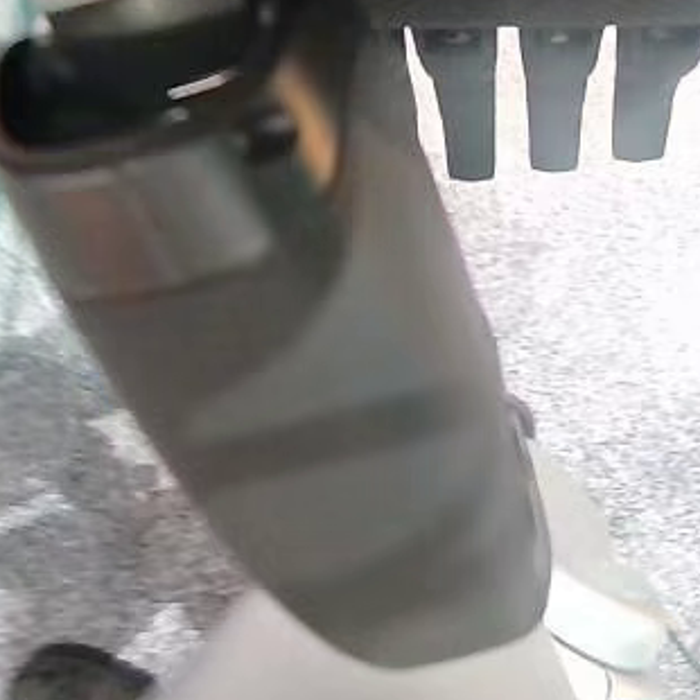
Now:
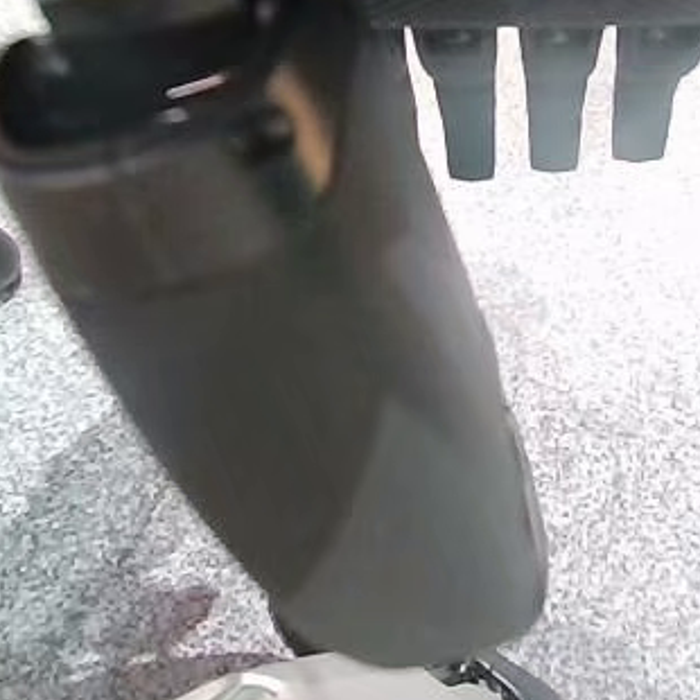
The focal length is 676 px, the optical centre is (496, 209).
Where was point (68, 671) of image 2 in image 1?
hidden
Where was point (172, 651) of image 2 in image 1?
hidden
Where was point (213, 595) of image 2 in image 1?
hidden
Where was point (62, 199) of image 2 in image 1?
on the gripper
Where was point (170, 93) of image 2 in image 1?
on the gripper
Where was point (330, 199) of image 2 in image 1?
on the gripper
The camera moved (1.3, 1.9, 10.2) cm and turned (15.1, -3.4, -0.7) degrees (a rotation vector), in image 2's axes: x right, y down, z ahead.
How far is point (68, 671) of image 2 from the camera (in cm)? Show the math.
In image 1: hidden, so can't triangulate
Depth ≈ 38.3 cm
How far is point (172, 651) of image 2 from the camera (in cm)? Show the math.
In image 1: hidden, so can't triangulate
Depth ≈ 39.3 cm
